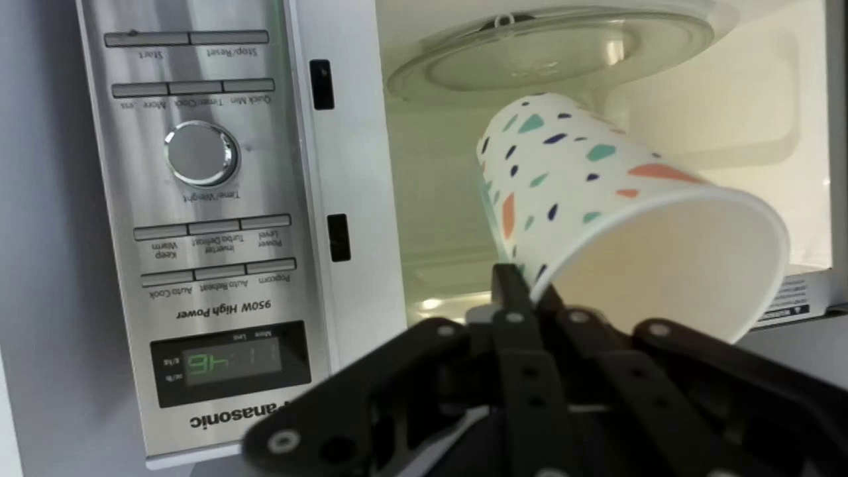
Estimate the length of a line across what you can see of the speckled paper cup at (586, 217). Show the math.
True span ≈ 12.8 cm
Edges: (477, 161), (764, 310)
Apparent span = √((764 − 477)² + (310 − 161)²) = 323 px
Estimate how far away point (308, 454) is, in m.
0.082
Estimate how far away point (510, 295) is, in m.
0.141
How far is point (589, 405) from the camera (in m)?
0.101
